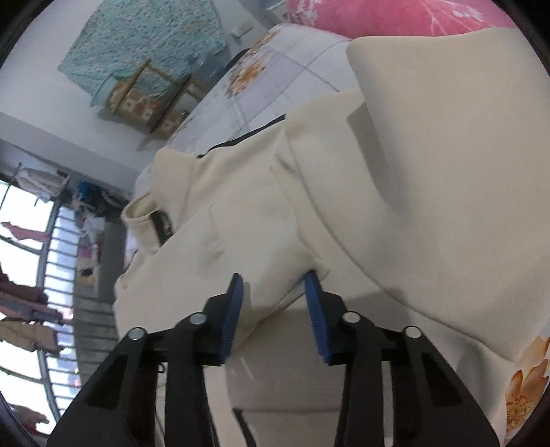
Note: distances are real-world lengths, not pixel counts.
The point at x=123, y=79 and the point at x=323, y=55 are 188.4 centimeters apart.
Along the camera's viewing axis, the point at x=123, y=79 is 110.2 centimeters out.
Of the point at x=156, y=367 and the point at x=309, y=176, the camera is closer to the point at x=156, y=367.
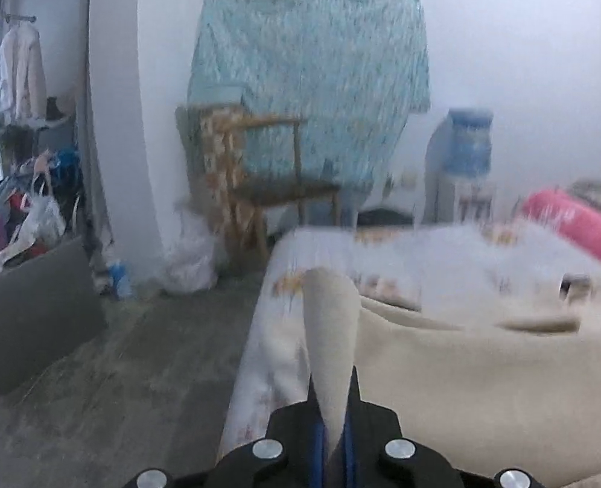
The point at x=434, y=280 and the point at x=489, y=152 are 168.1 centimeters apart.
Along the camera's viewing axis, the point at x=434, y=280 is 52.2 centimeters out.
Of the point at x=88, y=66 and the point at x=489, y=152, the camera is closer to the point at x=88, y=66.
